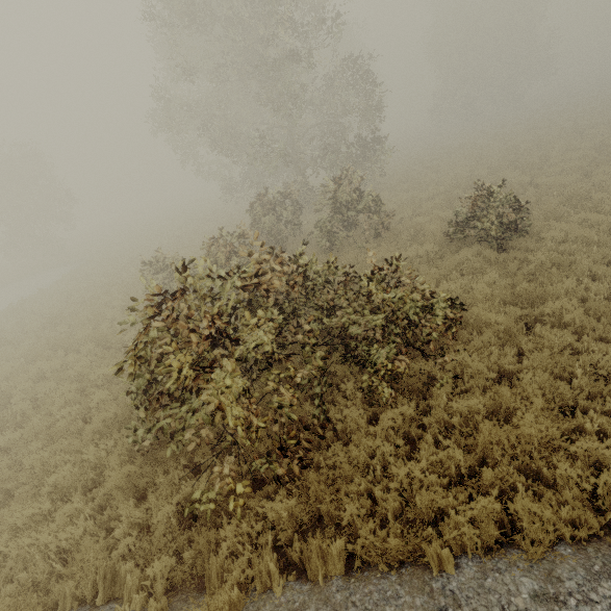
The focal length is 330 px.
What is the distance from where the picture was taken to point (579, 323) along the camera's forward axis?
20.5 ft

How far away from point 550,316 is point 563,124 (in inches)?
1020

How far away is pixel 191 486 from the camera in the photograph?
5.63 metres

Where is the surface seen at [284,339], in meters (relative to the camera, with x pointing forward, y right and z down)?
(6.86, -0.43, 0.70)

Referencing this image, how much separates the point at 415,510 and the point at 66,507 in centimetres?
554

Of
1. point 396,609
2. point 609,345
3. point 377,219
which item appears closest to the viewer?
point 396,609

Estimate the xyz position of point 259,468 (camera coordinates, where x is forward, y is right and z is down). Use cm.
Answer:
(511, -70, 248)

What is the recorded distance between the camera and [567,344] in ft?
19.2

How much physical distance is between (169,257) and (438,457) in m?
11.3

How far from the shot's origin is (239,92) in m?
22.2

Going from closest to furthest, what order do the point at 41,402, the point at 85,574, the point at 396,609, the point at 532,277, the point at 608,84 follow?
the point at 396,609
the point at 85,574
the point at 532,277
the point at 41,402
the point at 608,84

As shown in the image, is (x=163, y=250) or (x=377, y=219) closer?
(x=377, y=219)

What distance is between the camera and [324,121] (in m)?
21.5

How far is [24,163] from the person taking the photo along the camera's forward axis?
106 ft

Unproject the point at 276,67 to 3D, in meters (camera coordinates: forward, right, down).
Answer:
(15.16, -1.35, -11.04)

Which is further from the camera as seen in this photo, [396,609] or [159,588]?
[159,588]

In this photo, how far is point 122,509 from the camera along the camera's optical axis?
557 cm

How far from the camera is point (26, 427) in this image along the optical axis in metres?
7.73

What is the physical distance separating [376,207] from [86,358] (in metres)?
12.0

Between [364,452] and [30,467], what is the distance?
6.99 metres

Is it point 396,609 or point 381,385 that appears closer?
point 396,609

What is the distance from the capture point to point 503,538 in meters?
3.93
